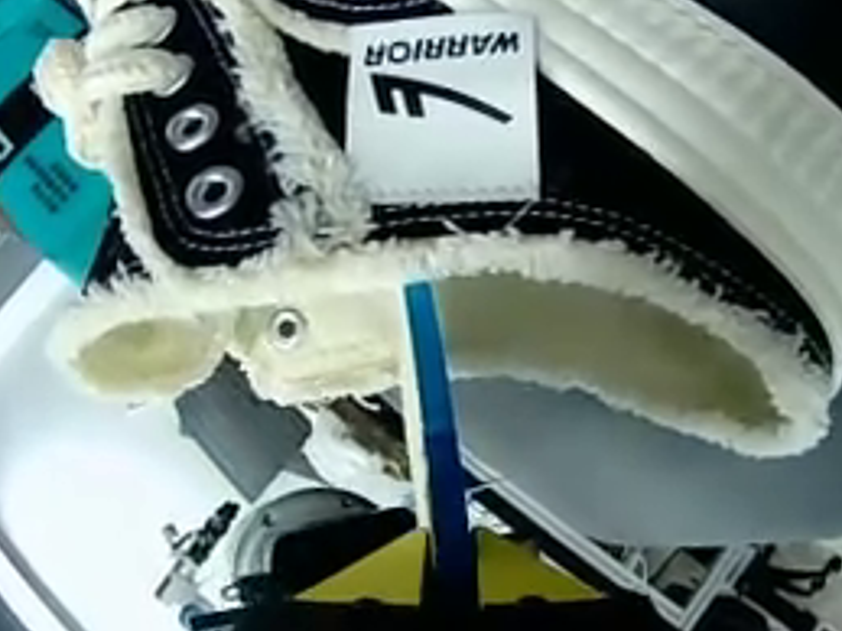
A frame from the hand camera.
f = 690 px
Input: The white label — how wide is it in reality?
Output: 32 millimetres.
